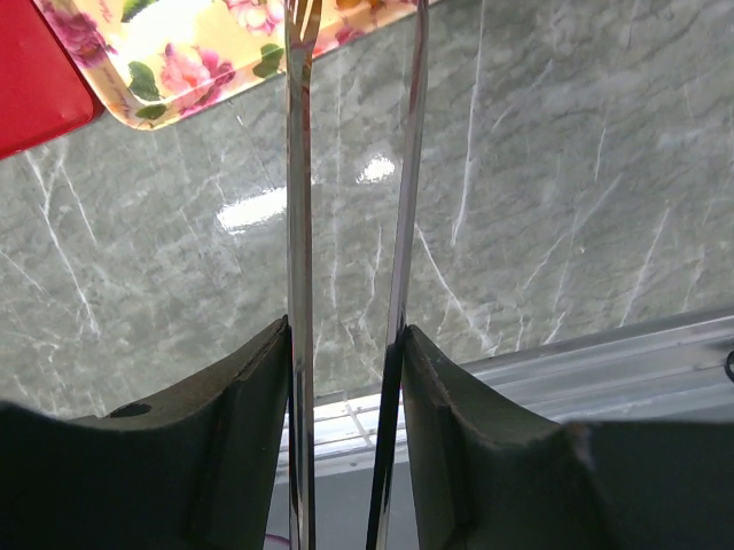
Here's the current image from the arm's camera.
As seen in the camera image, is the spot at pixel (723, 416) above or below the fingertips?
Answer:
The spot at pixel (723, 416) appears below the fingertips in the camera image.
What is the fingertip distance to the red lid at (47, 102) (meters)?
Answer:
That's about 0.252 meters.
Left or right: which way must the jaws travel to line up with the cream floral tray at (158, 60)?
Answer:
Easy: left.
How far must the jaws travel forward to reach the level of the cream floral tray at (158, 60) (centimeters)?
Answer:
About 16.9 centimeters.
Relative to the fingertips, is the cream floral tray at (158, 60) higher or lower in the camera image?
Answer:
In the camera image, the cream floral tray at (158, 60) appears higher than the fingertips.
